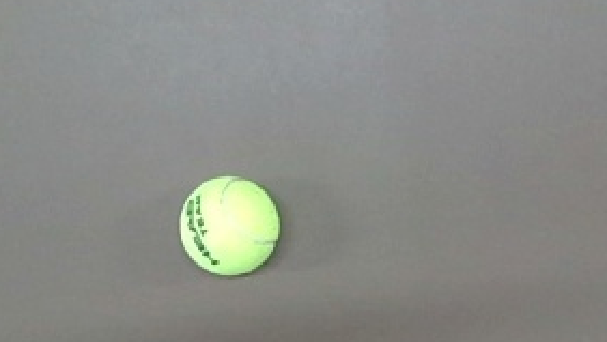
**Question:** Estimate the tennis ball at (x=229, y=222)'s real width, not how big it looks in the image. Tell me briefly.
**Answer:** Close to 2.6 inches.

